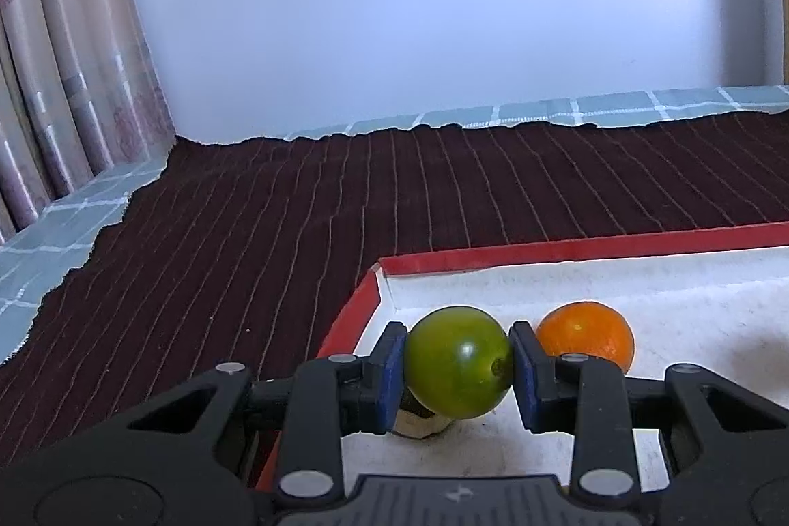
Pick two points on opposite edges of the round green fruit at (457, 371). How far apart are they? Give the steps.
Physical span ≈ 3.2 cm
Endpoints: (457, 305), (457, 419)
Apparent span = 419 - 305 = 114 px
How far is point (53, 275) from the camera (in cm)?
39.3
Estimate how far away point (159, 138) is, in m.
1.039
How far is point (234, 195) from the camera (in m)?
0.469
